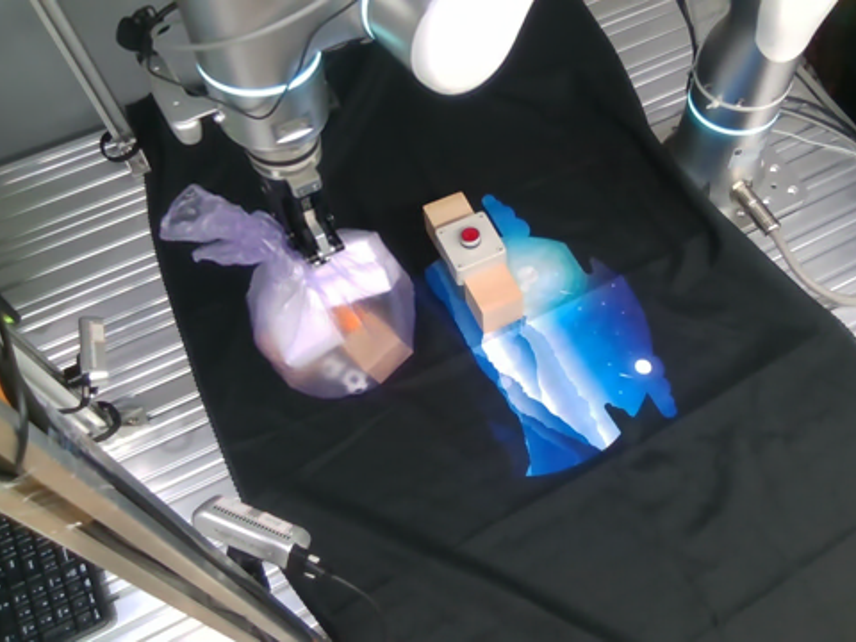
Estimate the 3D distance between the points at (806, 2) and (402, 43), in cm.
50.4
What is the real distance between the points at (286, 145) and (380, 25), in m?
0.152
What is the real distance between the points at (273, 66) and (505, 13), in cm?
18.6
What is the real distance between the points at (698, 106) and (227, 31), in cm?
66.1
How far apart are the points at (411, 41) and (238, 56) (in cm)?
13.4
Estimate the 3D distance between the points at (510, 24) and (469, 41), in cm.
4.2
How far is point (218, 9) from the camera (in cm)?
58.5
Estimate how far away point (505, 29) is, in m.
0.627
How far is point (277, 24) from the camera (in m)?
0.609
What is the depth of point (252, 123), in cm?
68.8
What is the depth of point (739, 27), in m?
0.953
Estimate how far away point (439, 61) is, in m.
0.608
